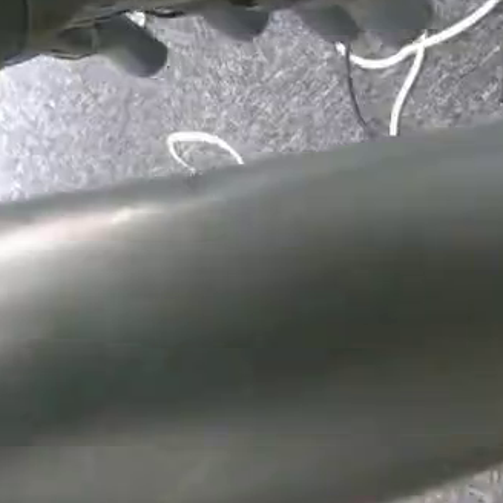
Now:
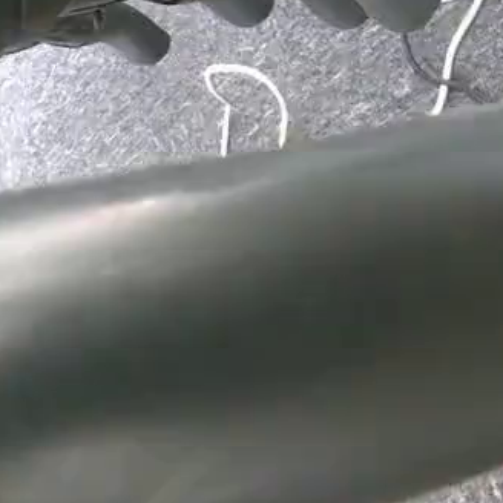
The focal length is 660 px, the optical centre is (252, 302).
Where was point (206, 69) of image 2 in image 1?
[169, 137]
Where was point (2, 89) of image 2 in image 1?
out of view
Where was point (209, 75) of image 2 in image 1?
[172, 143]
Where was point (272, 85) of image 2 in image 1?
[232, 149]
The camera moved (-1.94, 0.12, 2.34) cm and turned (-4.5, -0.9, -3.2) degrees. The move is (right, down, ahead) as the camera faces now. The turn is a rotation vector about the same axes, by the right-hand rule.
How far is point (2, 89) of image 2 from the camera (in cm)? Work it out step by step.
Match in image 1: out of view, so can't triangulate
Depth: about 126.1 cm
